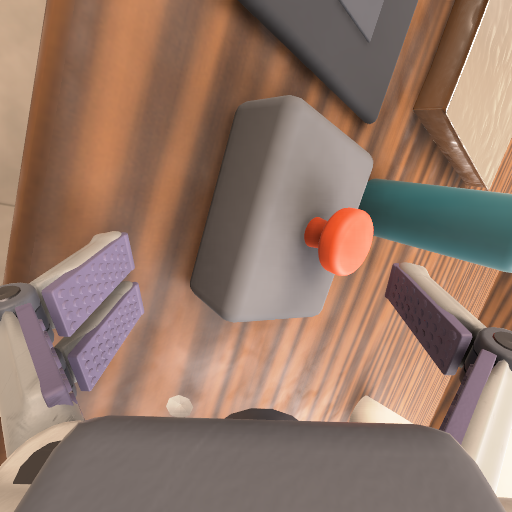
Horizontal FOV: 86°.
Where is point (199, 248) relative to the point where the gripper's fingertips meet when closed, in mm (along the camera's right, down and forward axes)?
(-37, -15, 37)

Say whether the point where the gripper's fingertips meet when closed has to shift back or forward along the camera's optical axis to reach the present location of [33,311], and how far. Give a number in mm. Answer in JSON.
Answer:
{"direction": "back", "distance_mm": 60}

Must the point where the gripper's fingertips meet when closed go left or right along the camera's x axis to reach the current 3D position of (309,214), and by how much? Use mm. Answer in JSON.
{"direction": "right", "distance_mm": 28}

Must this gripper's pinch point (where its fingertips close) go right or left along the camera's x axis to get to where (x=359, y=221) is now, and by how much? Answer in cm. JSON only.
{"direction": "right", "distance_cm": 4.9}

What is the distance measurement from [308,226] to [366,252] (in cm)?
3.5

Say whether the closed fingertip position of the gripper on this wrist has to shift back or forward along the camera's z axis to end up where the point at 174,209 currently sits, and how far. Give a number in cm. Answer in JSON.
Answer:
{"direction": "forward", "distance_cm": 2.5}

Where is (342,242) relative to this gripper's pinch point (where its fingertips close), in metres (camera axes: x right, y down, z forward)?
(0.039, -0.017, 0.000)

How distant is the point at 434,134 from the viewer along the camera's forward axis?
1.036ft

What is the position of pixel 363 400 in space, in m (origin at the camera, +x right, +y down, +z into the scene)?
(0.184, 0.248, 0.473)

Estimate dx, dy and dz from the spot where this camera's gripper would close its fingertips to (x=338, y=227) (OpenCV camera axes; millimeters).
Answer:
(37, -24, 0)

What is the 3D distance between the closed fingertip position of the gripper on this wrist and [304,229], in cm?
4.3

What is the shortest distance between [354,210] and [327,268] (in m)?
0.03

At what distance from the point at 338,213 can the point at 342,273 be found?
3.1 cm

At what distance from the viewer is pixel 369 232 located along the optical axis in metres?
0.15

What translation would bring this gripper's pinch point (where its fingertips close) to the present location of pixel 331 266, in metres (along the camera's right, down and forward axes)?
(0.035, -0.005, 0.006)

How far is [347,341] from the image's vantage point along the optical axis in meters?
0.36

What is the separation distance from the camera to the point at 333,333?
33.2 cm

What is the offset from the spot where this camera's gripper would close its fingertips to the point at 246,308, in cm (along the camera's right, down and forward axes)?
(-0.8, 1.8, 1.5)

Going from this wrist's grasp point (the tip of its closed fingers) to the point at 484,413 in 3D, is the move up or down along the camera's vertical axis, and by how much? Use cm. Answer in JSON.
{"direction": "down", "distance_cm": 2.5}

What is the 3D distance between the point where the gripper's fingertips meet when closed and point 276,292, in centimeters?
3.0
